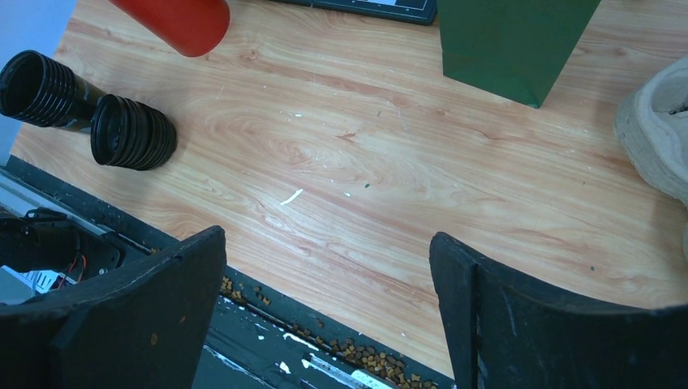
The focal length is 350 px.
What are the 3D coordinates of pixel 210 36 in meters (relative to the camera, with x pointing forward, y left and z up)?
(0.496, 0.187, 0.223)

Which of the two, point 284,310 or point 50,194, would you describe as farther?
point 50,194

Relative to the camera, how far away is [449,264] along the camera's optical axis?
118 millimetres

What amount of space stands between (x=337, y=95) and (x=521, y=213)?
0.250m

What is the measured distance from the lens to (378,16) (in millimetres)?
427

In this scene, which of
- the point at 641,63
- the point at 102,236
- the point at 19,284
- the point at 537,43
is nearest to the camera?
the point at 537,43

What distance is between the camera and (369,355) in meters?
0.386

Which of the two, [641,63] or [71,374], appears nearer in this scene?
[71,374]

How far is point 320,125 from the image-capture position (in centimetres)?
43.6

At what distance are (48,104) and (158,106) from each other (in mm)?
132

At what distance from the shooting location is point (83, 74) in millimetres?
590

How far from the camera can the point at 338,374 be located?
0.378m

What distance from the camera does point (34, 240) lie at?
44.0 cm

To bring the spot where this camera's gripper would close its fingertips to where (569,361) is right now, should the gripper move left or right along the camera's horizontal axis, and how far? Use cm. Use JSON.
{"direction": "right", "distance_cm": 4.4}

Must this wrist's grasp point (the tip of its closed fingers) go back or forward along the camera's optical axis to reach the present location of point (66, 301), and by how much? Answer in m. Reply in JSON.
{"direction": "back", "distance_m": 0.078}

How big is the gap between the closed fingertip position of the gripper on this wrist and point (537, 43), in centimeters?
24.1

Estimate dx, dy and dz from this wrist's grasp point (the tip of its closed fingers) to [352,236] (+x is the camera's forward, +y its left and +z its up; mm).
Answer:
(250, -20, -32)

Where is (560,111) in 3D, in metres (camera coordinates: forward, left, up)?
(0.356, -0.227, 0.084)

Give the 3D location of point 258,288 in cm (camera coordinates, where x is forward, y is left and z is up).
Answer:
(43.9, 10.4, -12.2)

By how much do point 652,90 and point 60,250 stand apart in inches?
26.73

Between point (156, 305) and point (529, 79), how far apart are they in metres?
0.348

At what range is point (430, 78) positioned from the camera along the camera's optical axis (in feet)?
1.326

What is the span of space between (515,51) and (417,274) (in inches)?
9.09

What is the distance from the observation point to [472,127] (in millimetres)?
380

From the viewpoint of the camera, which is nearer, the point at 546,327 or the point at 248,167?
the point at 546,327

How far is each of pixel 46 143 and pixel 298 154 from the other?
0.474 m

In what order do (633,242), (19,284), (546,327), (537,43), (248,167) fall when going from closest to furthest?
1. (546,327)
2. (537,43)
3. (633,242)
4. (248,167)
5. (19,284)
